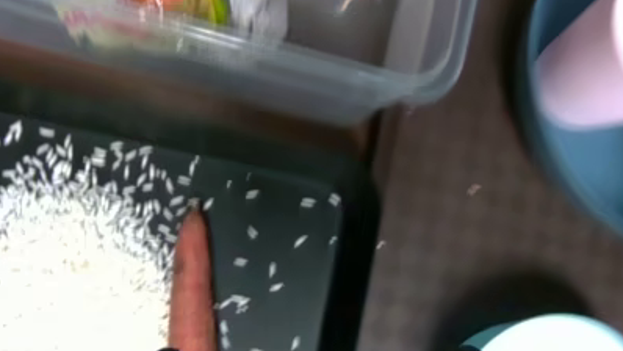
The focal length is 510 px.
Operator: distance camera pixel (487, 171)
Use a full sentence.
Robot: In this image, the depth of pixel (487, 171) is roughly 30.2 cm.
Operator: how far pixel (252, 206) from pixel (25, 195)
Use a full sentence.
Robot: A straight line from pixel (252, 206) to pixel (25, 195) would be 11.4 cm long.
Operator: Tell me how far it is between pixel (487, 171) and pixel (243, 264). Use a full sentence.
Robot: As the crow flies, pixel (487, 171) to pixel (243, 264) is 15.3 cm.
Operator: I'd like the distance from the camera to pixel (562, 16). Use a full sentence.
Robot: From the viewpoint of this photo, pixel (562, 16) is 31.1 cm away.
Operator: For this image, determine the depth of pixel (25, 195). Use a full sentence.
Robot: Measured from the camera, pixel (25, 195) is 25.5 cm away.
